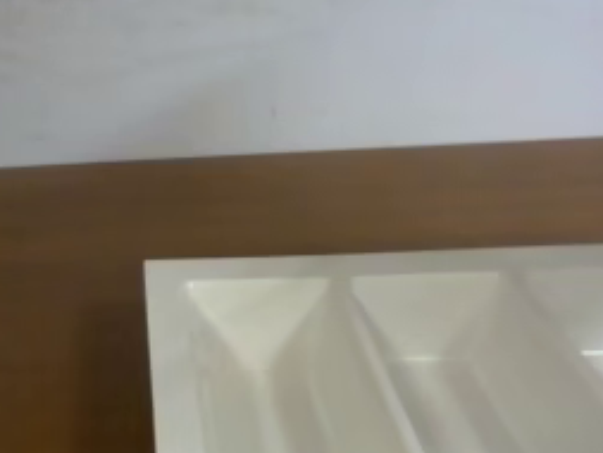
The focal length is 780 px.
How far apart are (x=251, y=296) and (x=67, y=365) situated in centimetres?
10.2

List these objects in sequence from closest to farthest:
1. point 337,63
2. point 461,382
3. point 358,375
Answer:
point 358,375 → point 461,382 → point 337,63

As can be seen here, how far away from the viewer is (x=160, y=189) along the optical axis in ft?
1.86

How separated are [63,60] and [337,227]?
0.24 meters

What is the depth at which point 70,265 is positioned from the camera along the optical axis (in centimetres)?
46.7

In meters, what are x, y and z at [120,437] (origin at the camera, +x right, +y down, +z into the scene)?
(-0.082, 0.096, 0.340)

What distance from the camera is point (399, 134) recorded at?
662 millimetres

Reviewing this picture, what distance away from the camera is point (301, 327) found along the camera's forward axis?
1.249ft

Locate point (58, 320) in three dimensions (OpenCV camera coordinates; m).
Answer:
(-0.135, 0.052, 0.414)

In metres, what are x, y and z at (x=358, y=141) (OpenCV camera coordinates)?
(0.041, -0.066, 0.655)

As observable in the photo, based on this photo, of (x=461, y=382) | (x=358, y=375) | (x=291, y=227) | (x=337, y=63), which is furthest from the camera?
(x=337, y=63)

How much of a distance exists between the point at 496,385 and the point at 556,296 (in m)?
0.06

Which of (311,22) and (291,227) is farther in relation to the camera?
(311,22)

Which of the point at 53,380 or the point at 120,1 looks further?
the point at 120,1

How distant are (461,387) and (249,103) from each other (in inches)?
12.21

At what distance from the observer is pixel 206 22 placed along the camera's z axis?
1.916 feet

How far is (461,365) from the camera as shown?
39.5cm

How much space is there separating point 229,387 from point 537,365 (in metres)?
0.14

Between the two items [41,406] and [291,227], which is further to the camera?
[291,227]

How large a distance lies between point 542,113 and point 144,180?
32.4cm

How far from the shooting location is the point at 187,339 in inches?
12.87

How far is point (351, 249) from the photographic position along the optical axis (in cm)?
51.2

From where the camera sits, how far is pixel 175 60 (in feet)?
1.93
